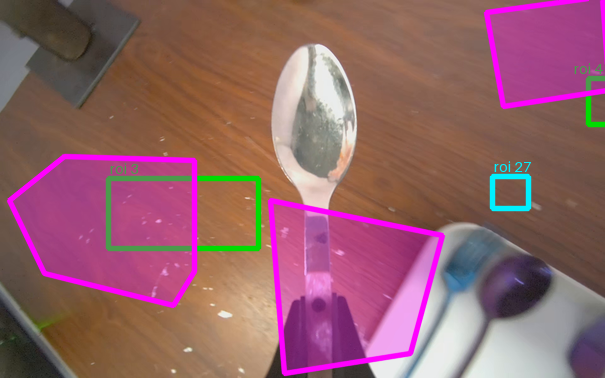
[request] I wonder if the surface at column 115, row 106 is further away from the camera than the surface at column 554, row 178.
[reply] Yep.
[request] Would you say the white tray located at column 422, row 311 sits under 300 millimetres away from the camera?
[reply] Yep.
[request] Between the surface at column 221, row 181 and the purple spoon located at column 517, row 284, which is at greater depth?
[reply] Given the surface at column 221, row 181 and the purple spoon located at column 517, row 284, the farther one from the lens is the surface at column 221, row 181.
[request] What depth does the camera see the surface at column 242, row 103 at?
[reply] Along the camera's viewing axis, the surface at column 242, row 103 is 251 millimetres out.
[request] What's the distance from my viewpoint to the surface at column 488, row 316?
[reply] Along the camera's viewing axis, the surface at column 488, row 316 is 168 millimetres out.
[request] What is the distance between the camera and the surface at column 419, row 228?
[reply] From the look of it, the surface at column 419, row 228 is 192 millimetres from the camera.
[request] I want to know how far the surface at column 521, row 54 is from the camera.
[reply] The camera is separated from the surface at column 521, row 54 by 200 millimetres.
